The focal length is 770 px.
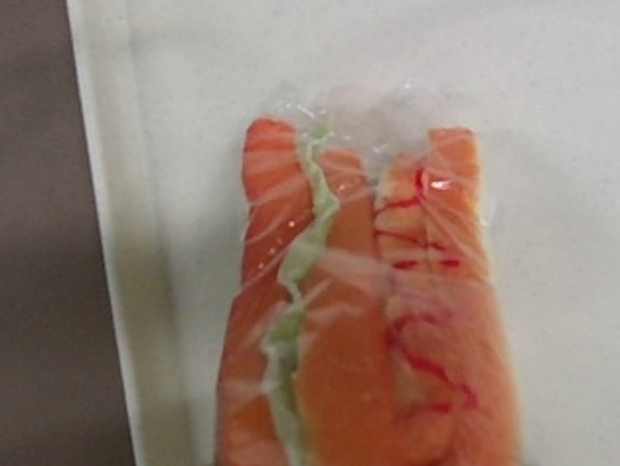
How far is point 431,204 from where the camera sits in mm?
132

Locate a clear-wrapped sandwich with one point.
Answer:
(360, 376)

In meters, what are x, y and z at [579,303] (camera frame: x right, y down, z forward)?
(0.072, 0.019, 0.198)

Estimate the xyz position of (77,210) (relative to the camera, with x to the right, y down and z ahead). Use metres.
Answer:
(-0.059, -0.006, 0.211)

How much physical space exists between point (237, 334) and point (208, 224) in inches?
3.41

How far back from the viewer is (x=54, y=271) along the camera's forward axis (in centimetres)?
21.4

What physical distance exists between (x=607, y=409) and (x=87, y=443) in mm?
140

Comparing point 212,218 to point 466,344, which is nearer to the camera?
point 466,344

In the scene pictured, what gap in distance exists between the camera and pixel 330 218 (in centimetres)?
13.1

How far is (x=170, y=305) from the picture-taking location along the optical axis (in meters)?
0.210

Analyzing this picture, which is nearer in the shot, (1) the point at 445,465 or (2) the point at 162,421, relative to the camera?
(1) the point at 445,465

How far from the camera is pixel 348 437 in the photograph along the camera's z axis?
0.343 ft

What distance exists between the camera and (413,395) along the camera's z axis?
107 millimetres

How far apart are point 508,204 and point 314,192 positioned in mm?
79

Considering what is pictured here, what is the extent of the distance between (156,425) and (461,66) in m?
0.123

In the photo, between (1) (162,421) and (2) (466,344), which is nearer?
(2) (466,344)

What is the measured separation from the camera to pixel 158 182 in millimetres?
206

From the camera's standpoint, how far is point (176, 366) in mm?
212
